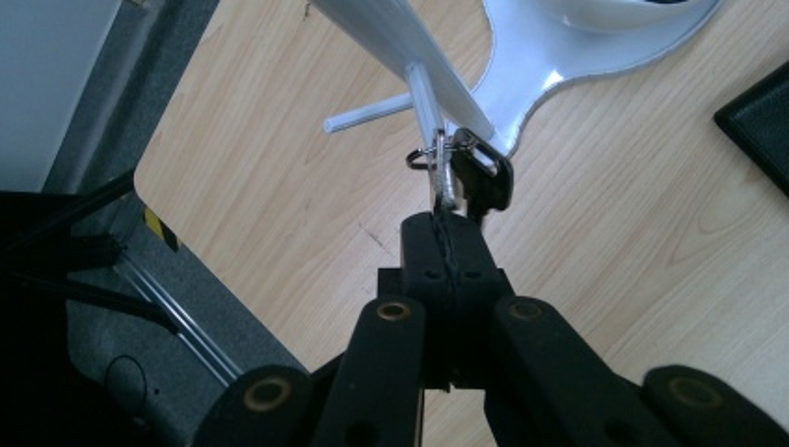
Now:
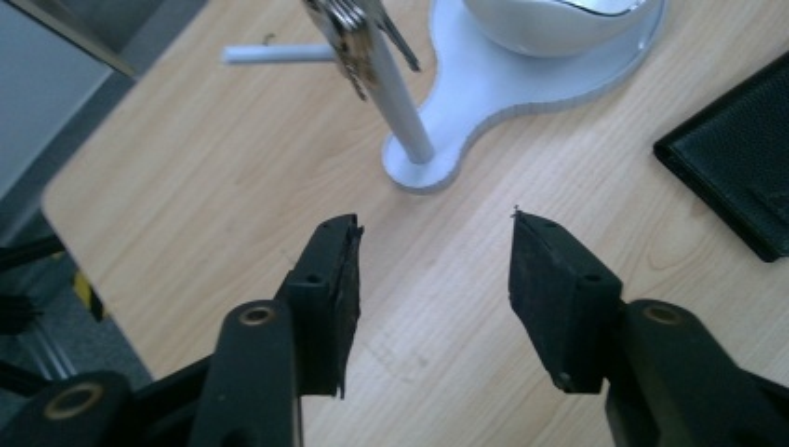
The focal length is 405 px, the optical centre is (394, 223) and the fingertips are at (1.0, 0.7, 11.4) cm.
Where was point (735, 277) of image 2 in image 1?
[781, 238]
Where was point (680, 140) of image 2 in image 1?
[741, 111]
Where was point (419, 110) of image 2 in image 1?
[474, 90]
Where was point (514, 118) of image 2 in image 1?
[571, 87]
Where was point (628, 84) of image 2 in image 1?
[693, 44]
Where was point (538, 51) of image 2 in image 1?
[597, 28]
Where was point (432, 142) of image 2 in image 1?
[489, 121]
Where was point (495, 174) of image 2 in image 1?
[553, 146]
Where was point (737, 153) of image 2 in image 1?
out of view
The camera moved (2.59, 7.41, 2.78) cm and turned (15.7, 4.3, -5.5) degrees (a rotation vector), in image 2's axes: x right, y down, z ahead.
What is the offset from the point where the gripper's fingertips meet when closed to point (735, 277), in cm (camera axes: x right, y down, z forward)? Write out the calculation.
Same point in image 1: (781, 238)
Lens distortion: small
With the camera's turn undone = (781, 238) rotated by (-15.7, -4.3, 5.5) degrees = (739, 385)
Parallax in y = 385 - 277 = 108 px
Pixels from centre = 385 - 223 = 162 px
Depth = (focal length * move down - pixels from centre * move ahead) / parallax = (405 * 7.41 - 162 * 2.78) / 108 = (3001.05 - 450.36) / 108 = 2550.69 / 108 = 23.6 cm
Right of the camera ≈ 20.1 cm
Down from the camera ≈ 3.2 cm
From the fingertips = (right, down, depth) - fingertips = (20.1, 3.2, 23.6) - (1.0, 0.7, 11.4) = (19.1, 2.5, 12.2) cm
Between the fingers? no
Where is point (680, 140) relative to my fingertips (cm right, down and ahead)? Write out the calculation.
Same point in image 1: (741, 111)
Lens distortion: small
With the camera's turn undone = (741, 111) rotated by (-15.7, -4.3, 5.5) degrees = (687, 257)
Parallax in y = 257 - 140 = 117 px
Pixels from centre = 257 - 223 = 34 px
Depth = (focal length * move down - pixels from centre * move ahead) / parallax = (405 * 7.41 - 34 * 2.78) / 117 = (3001.05 - 94.52) / 117 = 2906.53 / 117 = 24.8 cm
Right of the camera ≈ 17.6 cm
Down from the camera ≈ -5.2 cm
From the fingertips = (right, down, depth) - fingertips = (17.6, -5.2, 24.8) - (1.0, 0.7, 11.4) = (16.6, -5.9, 13.4) cm
Between the fingers? no
